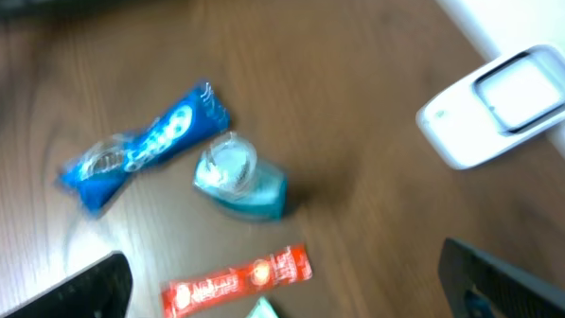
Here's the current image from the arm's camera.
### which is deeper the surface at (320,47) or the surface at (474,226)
The surface at (320,47)

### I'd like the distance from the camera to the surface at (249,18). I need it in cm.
43.4 cm

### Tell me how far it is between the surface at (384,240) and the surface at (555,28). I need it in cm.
30.6 cm

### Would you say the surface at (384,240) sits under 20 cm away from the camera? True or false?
False

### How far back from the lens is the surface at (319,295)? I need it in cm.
32.7 cm

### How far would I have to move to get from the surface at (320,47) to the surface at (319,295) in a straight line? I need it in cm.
31.5 cm

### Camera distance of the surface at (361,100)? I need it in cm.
40.1 cm

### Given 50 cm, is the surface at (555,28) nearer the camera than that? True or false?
True

